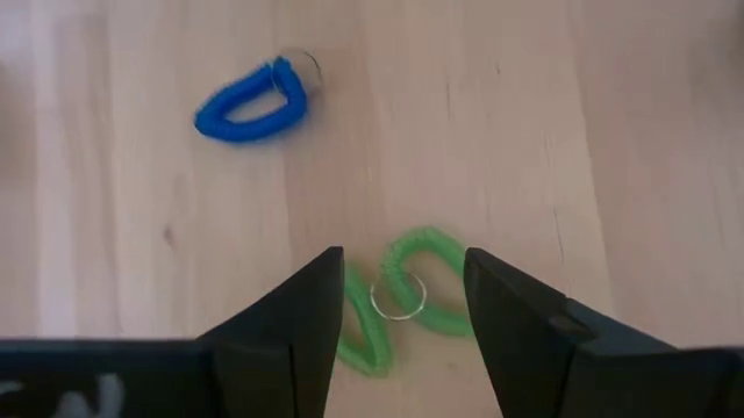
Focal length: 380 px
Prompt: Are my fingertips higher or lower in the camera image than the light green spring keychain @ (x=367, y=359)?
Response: Higher

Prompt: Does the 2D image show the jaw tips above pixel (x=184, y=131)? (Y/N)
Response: N

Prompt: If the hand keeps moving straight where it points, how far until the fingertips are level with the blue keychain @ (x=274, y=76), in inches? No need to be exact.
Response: Roughly 4 inches

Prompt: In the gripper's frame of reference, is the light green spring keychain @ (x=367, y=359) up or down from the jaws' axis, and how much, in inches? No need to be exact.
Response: Down: 3 inches

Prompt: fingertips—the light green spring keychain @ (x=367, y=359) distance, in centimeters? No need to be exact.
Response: Roughly 8 centimeters

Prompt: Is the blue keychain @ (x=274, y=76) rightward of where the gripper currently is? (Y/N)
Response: N

